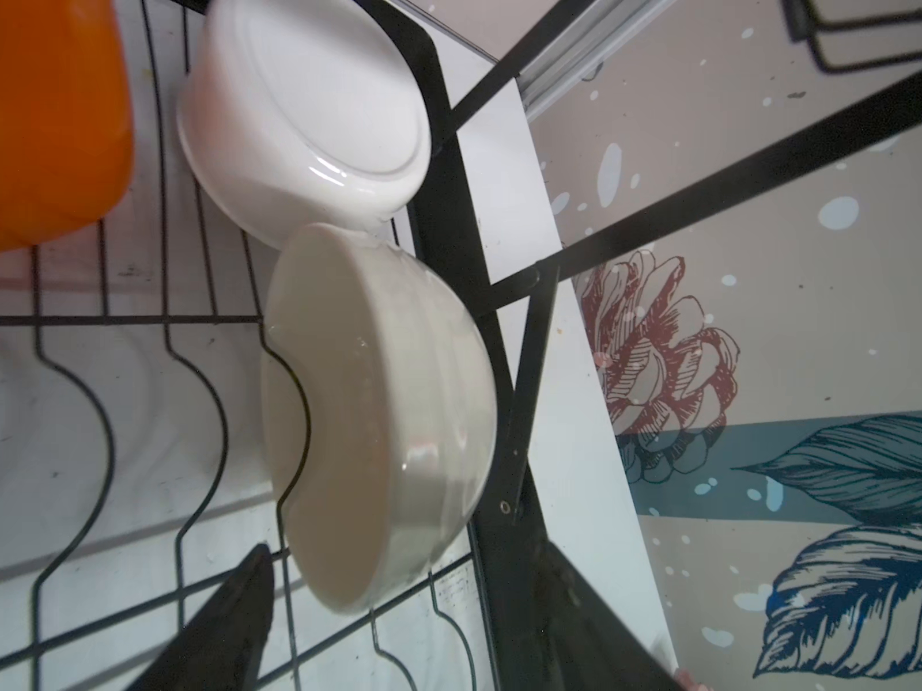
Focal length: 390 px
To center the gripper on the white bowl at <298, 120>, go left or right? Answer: Left.
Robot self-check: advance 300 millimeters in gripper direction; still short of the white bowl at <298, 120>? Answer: No.
